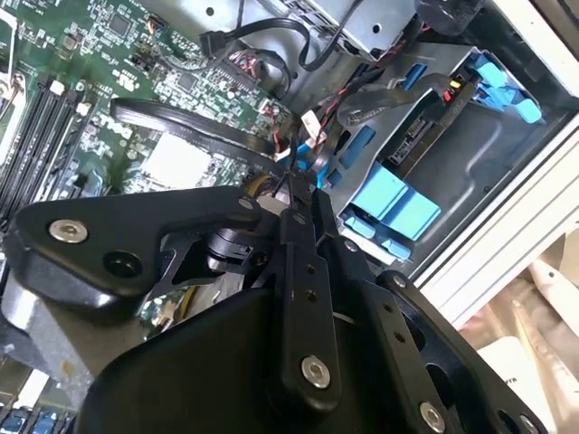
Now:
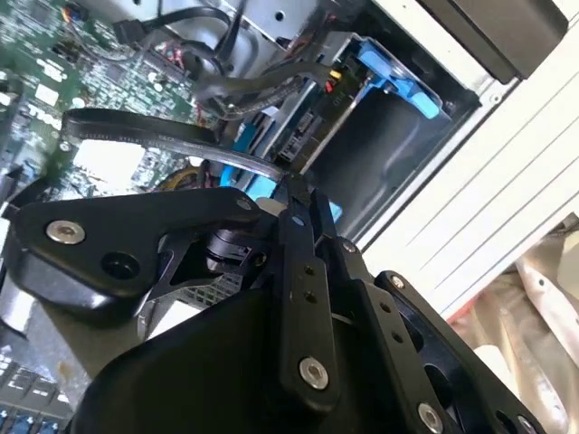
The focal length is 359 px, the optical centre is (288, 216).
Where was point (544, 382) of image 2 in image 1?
[562, 369]
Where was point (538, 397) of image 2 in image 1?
[557, 384]
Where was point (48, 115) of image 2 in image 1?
[118, 124]
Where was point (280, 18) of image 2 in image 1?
[376, 30]
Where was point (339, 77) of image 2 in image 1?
[458, 86]
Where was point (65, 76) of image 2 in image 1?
[137, 85]
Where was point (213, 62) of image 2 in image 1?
[283, 70]
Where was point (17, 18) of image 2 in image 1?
[97, 30]
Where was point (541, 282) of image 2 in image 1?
[551, 274]
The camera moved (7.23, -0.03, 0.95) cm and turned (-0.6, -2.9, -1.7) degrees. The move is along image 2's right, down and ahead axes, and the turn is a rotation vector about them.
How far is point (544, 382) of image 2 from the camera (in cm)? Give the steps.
Match in image 1: (562, 369)
Lens distortion: small
Without the rotation = (562, 369) rotated by (0.6, 2.9, 1.7) degrees = (586, 379)
Disparity in x = 586 − 544 = 42 px
Pixels from centre = 586 − 288 = 298 px
Depth = (focal length × move right − pixels from centre × move ahead) ÷ disparity = (359 × 7.23 − 298 × 0.95) ÷ 42 = (2595.57 − 283.1) ÷ 42 = 2312.47 ÷ 42 = 55.1 cm
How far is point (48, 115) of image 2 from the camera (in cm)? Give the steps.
Match in image 1: (118, 124)
Lens distortion: small
Without the rotation = (118, 124) rotated by (0.6, 2.9, 1.7) degrees = (142, 117)
Disparity in x = 142 − 48 = 94 px
Pixels from centre = 142 − 288 = -146 px
Depth = (focal length × move right − pixels from centre × move ahead) ÷ disparity = (359 × 7.23 − (-146) × 0.95) ÷ 94 = (2595.57 − (-138.7)) ÷ 94 = 2734.27 ÷ 94 = 29.1 cm
